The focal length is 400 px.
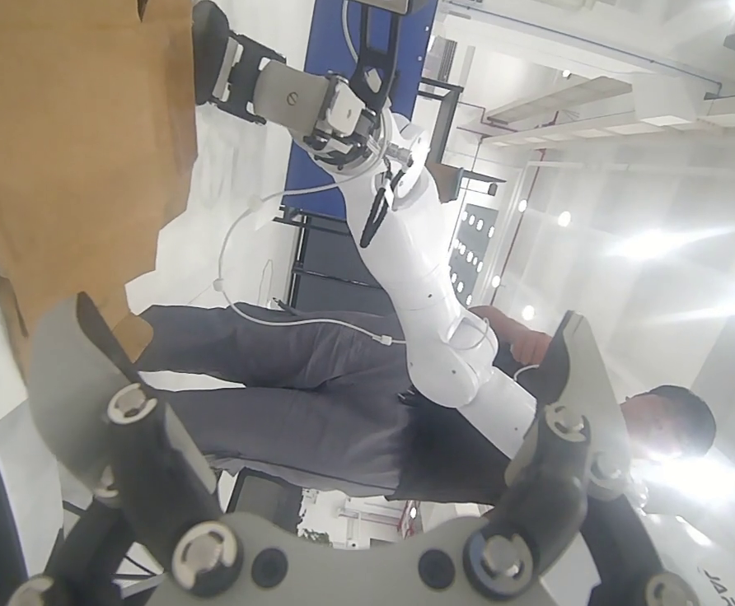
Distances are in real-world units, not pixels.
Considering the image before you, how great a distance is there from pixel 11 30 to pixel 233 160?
26.0 cm

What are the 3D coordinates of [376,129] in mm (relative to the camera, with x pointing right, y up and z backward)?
(8, 147, -332)

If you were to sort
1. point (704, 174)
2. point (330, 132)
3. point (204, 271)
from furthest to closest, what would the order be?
point (704, 174) → point (204, 271) → point (330, 132)

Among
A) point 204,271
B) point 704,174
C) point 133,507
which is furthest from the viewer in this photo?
point 704,174

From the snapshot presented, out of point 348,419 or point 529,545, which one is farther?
point 348,419

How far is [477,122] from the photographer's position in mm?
7204

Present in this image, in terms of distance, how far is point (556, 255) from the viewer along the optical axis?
21.386 feet

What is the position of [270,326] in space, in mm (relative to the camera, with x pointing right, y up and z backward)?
(-218, -52, -887)

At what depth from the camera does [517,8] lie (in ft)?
15.712

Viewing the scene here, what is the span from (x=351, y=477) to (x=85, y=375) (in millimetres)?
798

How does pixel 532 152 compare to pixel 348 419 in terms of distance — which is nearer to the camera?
pixel 348 419

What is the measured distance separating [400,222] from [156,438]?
1.162ft

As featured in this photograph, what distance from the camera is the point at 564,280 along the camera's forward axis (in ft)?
20.606

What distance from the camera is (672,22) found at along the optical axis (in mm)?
4469

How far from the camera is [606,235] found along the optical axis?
577.4 centimetres

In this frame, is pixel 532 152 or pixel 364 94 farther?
pixel 532 152

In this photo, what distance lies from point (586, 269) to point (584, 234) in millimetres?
588

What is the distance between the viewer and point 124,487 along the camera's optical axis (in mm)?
67

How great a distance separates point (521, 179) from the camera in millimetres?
7214

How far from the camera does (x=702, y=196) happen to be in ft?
15.426

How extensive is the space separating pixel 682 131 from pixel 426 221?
6540 millimetres

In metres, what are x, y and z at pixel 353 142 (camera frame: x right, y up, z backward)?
(-0.011, 0.129, -0.314)

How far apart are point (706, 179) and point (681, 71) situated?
4.495ft
